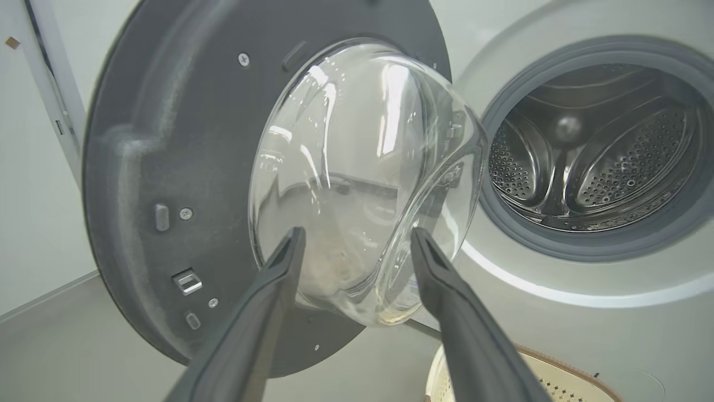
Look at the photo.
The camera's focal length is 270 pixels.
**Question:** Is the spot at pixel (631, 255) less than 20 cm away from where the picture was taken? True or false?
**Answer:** false

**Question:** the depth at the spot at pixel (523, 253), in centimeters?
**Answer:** Looks like 49.9 cm.

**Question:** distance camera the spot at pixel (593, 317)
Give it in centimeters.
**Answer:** About 45.0 cm from the camera.

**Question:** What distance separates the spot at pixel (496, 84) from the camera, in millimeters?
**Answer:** Somewhere near 420 mm.

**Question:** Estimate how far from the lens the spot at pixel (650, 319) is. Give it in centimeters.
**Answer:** Roughly 40.3 cm.

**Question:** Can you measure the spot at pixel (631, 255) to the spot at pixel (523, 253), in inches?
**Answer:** I get 5.9 in.

